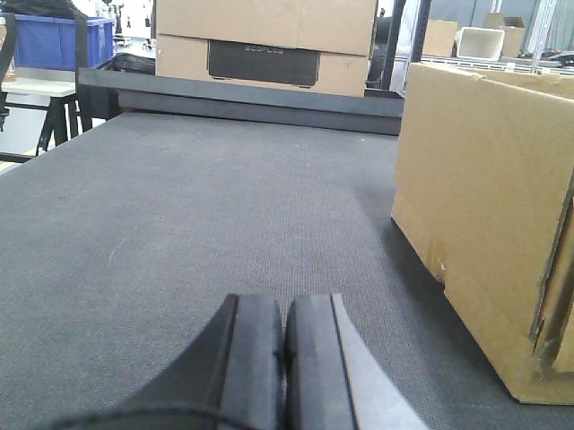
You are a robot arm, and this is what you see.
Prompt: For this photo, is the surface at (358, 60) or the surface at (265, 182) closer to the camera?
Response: The surface at (265, 182).

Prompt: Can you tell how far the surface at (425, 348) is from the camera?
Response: 33.6 cm.

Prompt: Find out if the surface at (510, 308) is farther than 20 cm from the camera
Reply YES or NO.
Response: YES.

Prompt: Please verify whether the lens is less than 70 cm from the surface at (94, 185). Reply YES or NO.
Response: YES.

